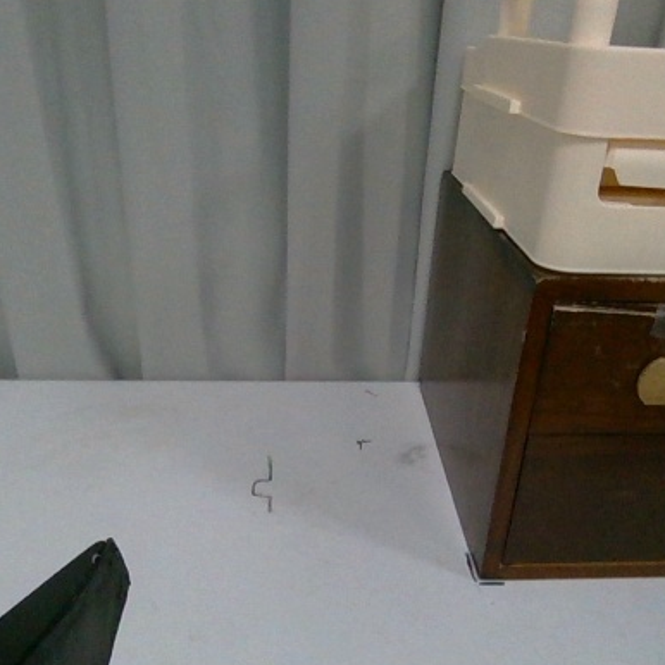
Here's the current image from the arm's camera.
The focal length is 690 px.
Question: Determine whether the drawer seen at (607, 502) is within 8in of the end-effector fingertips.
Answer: no

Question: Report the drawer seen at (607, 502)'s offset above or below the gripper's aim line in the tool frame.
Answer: 7.5in down

